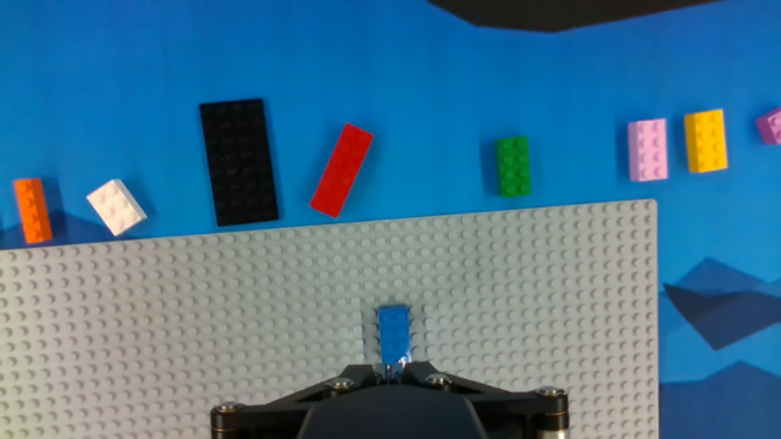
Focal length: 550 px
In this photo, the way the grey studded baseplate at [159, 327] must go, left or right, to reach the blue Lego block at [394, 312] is right.
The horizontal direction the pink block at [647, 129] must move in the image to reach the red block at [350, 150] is left.
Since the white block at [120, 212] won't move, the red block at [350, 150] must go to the left in the image to meet it.
